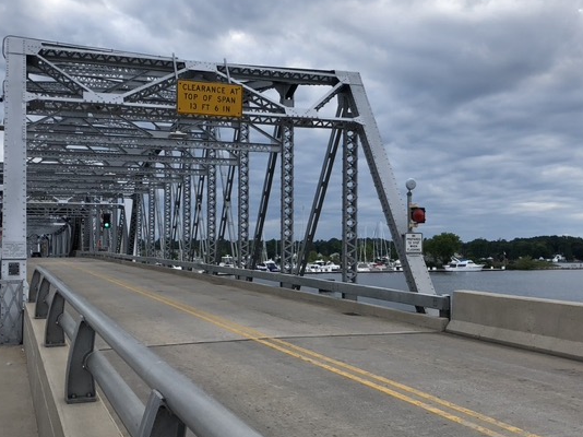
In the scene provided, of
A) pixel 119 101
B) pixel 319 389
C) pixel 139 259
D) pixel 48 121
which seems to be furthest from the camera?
pixel 139 259

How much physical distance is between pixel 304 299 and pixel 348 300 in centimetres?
254

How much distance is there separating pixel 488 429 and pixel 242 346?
5143 mm

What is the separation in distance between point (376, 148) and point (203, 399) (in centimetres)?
1617

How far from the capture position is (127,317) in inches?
547

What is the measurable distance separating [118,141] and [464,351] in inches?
811

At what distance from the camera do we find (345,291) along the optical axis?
619 inches

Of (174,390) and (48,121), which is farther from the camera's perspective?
(48,121)

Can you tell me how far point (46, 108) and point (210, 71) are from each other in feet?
14.7

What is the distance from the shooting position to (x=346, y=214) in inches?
734

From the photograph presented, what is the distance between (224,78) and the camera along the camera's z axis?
18.7 m

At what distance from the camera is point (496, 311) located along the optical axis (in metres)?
10.9

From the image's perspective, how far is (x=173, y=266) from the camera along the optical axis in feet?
106

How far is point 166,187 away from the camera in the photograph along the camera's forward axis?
143ft

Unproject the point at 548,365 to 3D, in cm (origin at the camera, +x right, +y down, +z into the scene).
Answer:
(347, 198, 870)

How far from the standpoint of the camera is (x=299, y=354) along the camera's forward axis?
952 centimetres

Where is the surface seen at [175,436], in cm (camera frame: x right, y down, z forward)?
(-52, 97, 288)

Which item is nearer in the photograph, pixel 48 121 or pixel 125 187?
pixel 48 121

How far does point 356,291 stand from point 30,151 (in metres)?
21.1

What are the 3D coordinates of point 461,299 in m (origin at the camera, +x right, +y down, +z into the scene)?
(3.10, 1.48, 11.79)

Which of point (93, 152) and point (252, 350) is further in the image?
point (93, 152)

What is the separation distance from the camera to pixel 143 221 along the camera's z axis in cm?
5169

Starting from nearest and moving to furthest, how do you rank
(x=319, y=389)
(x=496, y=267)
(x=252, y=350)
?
(x=319, y=389) → (x=252, y=350) → (x=496, y=267)
